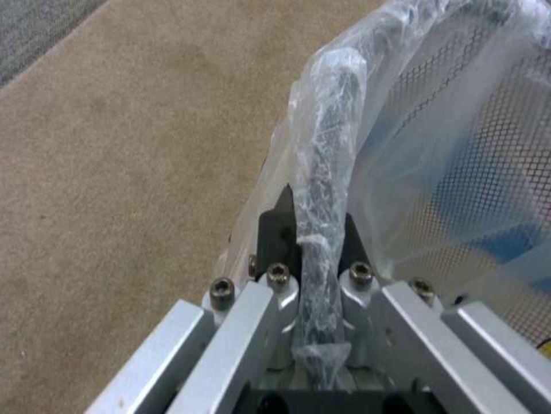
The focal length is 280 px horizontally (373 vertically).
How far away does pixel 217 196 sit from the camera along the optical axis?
1.336 ft

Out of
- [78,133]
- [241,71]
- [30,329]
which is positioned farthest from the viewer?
[241,71]

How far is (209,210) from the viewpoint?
0.398 meters

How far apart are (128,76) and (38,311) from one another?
11.32 inches

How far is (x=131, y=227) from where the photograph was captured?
0.373m

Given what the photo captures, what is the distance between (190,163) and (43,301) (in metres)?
0.219

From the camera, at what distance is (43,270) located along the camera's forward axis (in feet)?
1.111

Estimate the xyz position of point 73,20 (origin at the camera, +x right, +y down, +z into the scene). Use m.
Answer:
(-0.351, -0.245, 0.481)

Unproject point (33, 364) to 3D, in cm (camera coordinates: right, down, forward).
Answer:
(-26.8, 12.9, 30.6)

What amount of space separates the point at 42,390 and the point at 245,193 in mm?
290

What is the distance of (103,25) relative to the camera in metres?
0.482

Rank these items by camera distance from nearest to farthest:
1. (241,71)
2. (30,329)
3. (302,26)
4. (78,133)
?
(30,329) < (78,133) < (241,71) < (302,26)

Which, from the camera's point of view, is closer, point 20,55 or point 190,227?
point 190,227

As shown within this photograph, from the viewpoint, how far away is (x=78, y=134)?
0.406 meters

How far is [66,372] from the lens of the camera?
1.012ft

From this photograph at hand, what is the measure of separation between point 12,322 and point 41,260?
5.6 centimetres

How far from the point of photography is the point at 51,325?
0.321 m

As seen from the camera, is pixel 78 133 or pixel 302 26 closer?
pixel 78 133

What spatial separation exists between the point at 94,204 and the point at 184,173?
0.121 m

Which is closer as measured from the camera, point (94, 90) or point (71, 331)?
point (71, 331)

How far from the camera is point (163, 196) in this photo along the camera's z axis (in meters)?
0.395

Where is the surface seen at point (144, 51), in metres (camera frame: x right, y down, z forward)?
(-0.224, -0.203, 0.477)

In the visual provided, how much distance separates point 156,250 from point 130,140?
0.140 metres
